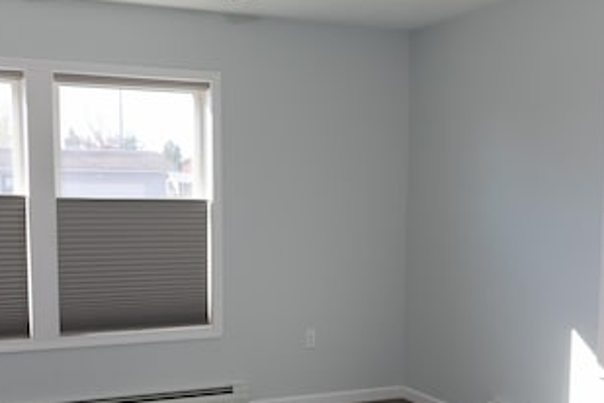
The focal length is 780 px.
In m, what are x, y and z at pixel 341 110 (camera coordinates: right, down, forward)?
(0.26, -0.60, 5.33)

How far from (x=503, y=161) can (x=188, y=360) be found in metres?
2.27

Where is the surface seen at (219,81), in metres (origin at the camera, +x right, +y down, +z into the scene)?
(-0.51, -0.74, 4.97)

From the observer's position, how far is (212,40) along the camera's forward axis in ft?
16.3

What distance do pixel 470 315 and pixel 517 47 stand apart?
1614 millimetres

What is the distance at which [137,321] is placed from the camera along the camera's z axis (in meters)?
4.78

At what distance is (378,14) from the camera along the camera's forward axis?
16.3 feet

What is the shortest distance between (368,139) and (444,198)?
2.20ft

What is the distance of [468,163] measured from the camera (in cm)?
495

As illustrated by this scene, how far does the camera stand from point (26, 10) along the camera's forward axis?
4.50 meters

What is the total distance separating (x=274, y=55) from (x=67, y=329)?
215 cm

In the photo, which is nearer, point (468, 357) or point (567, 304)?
point (567, 304)

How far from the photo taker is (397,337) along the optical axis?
5504mm

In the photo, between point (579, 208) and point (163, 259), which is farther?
point (163, 259)

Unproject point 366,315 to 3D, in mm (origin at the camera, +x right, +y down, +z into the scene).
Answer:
(447, 797, 5403)

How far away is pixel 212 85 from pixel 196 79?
10 cm

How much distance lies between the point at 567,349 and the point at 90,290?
2.75 metres

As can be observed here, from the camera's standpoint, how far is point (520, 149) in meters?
4.53

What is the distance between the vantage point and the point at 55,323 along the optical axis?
4540mm

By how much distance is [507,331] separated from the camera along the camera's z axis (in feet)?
15.0
